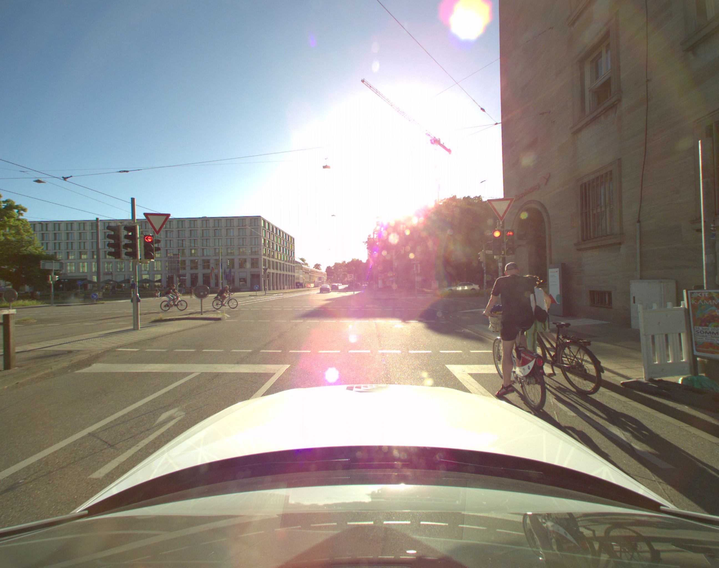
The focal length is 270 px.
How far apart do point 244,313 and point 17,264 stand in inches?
1817

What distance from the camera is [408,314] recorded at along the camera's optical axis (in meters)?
13.5

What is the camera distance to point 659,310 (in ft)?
12.2

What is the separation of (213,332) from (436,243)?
38.2m

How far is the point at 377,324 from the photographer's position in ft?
33.7

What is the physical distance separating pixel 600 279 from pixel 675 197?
9.44 ft

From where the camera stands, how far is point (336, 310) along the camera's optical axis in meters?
15.8

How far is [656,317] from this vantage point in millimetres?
3690

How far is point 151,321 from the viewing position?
11977mm

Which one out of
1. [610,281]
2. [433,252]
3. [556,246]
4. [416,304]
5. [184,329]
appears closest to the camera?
[610,281]

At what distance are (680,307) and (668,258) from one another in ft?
14.4

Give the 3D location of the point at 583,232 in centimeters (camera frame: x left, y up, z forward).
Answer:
(-749, 170, 921)

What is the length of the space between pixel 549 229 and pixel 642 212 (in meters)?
3.67

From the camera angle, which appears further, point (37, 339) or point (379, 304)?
point (379, 304)

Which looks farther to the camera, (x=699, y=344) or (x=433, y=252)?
(x=433, y=252)

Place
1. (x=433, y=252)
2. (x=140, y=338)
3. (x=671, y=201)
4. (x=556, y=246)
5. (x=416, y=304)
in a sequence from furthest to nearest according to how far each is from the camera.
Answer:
(x=433, y=252) > (x=416, y=304) > (x=556, y=246) > (x=140, y=338) > (x=671, y=201)

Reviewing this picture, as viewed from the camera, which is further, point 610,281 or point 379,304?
point 379,304

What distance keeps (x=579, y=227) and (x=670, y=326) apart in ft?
22.7

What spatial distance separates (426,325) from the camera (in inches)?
403

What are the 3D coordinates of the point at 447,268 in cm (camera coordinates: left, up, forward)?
(-1370, 223, 4426)

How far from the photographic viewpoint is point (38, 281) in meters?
37.4

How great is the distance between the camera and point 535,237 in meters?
13.7

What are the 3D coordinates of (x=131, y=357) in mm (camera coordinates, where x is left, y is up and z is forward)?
(5037, -1608, 5826)
